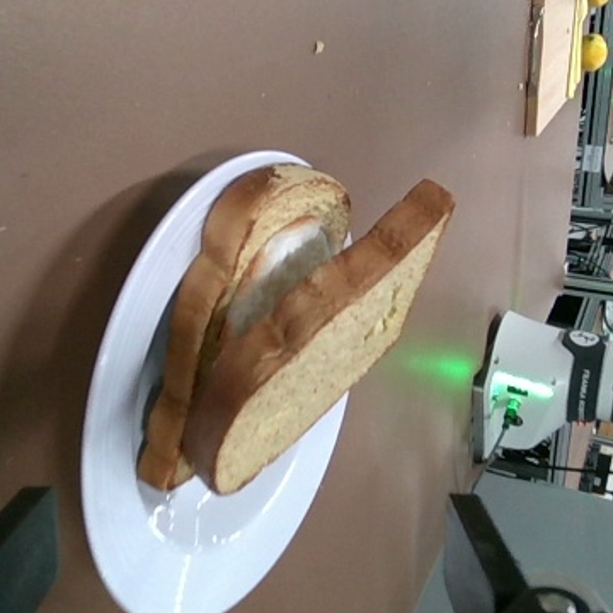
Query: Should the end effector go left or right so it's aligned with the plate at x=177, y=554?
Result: left
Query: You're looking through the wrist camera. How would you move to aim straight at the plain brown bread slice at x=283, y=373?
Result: right by 0.6cm, then up by 2.1cm
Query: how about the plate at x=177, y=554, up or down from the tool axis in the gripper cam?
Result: down
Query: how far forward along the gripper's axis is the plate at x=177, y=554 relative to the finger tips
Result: 11.8cm
